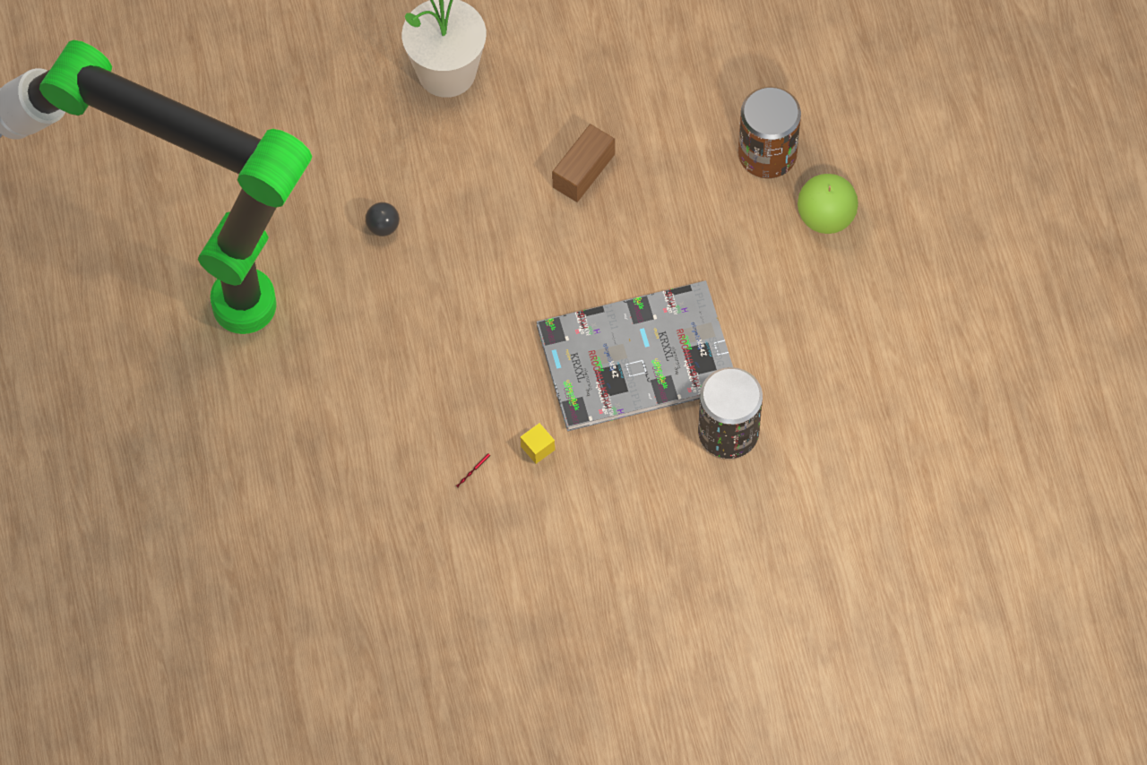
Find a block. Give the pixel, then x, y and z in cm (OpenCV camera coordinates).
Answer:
(583, 163), at (1.3, -27.1, 464.5)

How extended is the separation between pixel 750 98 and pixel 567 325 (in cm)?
35.8

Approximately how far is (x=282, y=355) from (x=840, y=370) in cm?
68.1

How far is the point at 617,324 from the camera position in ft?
15.041

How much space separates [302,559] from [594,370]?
1.392 ft

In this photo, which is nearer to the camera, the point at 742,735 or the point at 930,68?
the point at 742,735

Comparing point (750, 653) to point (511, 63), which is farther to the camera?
point (511, 63)

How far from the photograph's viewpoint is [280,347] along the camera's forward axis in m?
4.590

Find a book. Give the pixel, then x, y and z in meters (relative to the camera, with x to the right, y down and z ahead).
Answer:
[633,354], at (0.074, -0.034, 4.568)

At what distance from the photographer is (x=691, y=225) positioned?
183.32 inches

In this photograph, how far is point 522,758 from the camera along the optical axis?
436.3 centimetres

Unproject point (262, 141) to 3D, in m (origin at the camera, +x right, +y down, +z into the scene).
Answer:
(-0.349, -0.270, 4.204)

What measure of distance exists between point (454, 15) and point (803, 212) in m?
0.501

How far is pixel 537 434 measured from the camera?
4505 millimetres

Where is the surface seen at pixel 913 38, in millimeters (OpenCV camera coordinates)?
(432, -438, 4767)

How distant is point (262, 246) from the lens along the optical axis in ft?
14.667

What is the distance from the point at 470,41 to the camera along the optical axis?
4661 mm

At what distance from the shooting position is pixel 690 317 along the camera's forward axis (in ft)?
15.053
